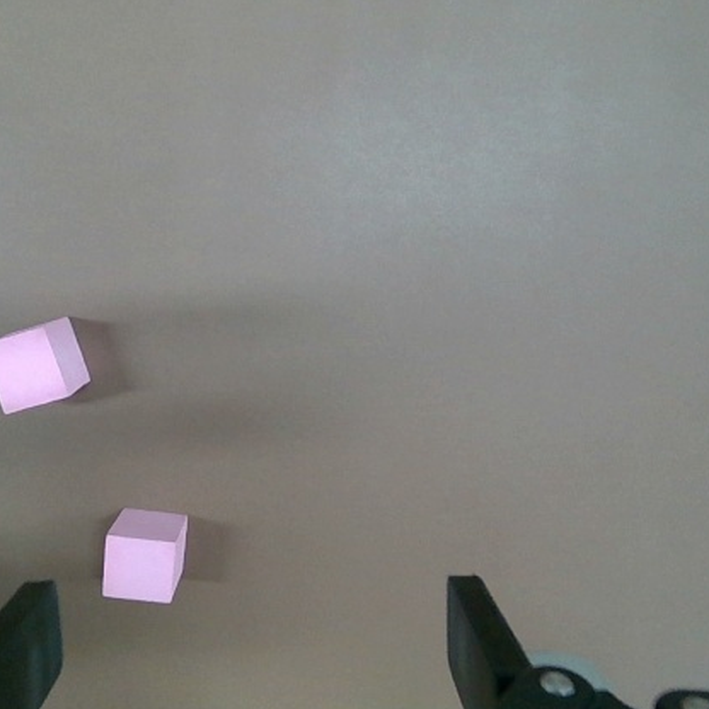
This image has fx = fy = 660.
(1) I need the width of the pink cube at <145, 541>. Give it in m. Number only.
Solution: 0.067
(2) please estimate depth for the pink cube at <145, 541>
Give it in m. Number only.
Solution: 0.579
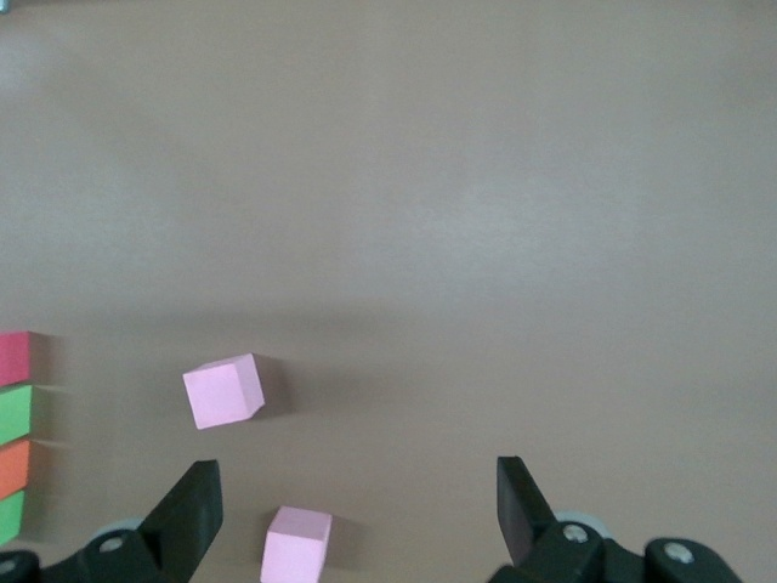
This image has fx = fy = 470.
(3) I need the width of the purple block at <225, 388>. Give it in m. Number only.
Solution: 0.080
(4) please estimate depth for the purple block at <225, 388>
Give it in m. Number only.
Solution: 0.504
